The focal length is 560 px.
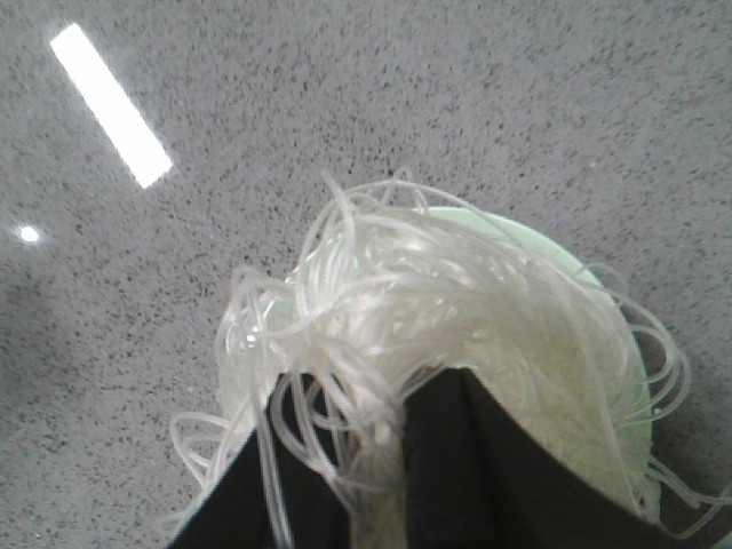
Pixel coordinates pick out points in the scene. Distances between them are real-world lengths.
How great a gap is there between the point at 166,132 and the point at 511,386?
27.6 cm

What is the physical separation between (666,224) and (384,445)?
0.236 meters

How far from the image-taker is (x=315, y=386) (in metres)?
0.104

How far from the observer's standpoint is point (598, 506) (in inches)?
2.82

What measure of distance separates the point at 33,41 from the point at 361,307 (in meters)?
0.394

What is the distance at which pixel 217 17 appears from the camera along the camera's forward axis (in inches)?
14.61

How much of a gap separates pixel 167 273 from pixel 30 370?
95 millimetres

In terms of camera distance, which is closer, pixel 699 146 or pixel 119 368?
pixel 699 146

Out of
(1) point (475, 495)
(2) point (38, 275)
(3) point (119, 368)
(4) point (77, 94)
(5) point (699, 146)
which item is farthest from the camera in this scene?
(4) point (77, 94)

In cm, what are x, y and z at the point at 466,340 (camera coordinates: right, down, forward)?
(2.6, 2.0, 13.9)

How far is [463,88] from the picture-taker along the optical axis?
321mm

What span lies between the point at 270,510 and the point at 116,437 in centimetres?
26.3

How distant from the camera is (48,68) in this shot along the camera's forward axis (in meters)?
0.388

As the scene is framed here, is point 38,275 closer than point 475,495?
No

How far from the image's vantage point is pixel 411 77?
330 mm

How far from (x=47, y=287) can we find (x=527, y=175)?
28.4 cm

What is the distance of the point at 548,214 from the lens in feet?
0.946

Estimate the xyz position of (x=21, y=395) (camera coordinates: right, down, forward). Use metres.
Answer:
(-0.193, 0.076, 0.321)

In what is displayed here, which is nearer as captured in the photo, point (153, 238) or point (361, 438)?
point (361, 438)

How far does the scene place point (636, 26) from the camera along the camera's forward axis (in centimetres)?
31.1

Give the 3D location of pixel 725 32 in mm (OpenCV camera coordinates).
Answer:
(192, -121, 300)

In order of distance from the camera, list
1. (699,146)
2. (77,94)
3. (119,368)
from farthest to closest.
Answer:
(77,94), (119,368), (699,146)

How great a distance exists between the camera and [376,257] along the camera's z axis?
135mm
